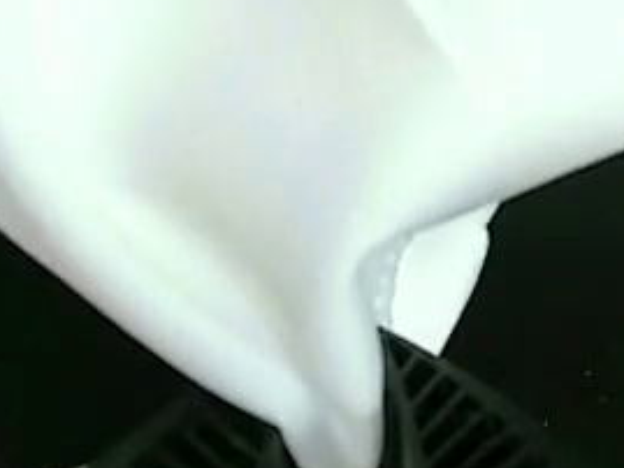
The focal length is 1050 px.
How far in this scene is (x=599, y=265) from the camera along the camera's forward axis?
0.662 feet

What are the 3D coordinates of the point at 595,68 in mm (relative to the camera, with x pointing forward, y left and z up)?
(163, -45, 26)

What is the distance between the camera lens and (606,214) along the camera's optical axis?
19.6cm

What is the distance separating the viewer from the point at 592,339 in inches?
8.27

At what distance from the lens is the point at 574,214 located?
0.646 ft

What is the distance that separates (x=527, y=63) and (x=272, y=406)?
0.238 feet

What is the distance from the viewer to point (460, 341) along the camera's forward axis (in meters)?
0.21

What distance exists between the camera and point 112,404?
0.772ft

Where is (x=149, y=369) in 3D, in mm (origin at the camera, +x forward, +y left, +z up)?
(230, 35, -29)

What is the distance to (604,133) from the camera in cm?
16.9

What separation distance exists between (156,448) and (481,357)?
119 millimetres

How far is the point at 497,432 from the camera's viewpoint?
0.11 m

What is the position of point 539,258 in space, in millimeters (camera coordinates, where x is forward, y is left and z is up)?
(202, -44, -5)

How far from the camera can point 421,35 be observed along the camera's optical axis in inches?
6.43
